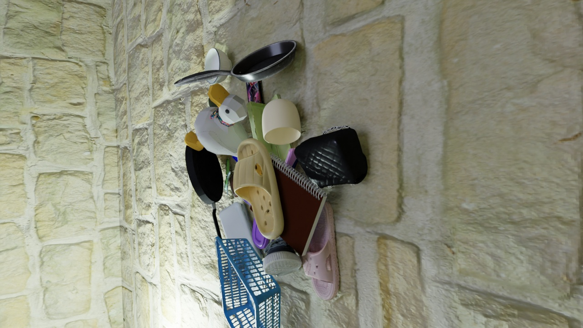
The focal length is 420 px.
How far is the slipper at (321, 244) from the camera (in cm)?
100.4
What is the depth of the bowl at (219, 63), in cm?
140.7
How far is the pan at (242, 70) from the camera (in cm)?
111.2
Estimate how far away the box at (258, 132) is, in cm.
115.7
